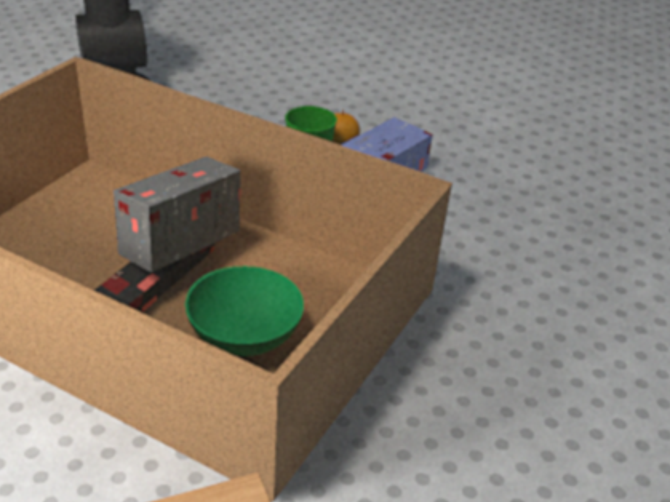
Question: What's the distance from my viewpoint to the box @ (176,213)? Tell me briefly.
Answer: 101.4 centimetres from the camera.

Question: Where along the depth axis is the bowl @ (243,309), counting from the camera? Tell me briefly.
Answer: Around 105.2 centimetres.

Question: Between the spot at (288,39) and the spot at (554,318), which is nearer the lens? Answer in a sentence.
Answer: The spot at (554,318) sits closer.

Question: Guess how far the spot at (85,170) is from the lens. Tell me briefly.
Answer: 129.4 centimetres or so.

Question: what's the real distance the box @ (176,213) to the bowl @ (243,309)
Tell me briefly.
Answer: Looks like 14.7 centimetres.

Question: What distance is the spot at (293,197) from the camera at? Tell me briefly.
Answer: Somewhere near 114.5 centimetres.

Question: Could you estimate how far the spot at (146,227) is from the camera? Answer in a sentence.
Answer: It's 98.9 centimetres away.

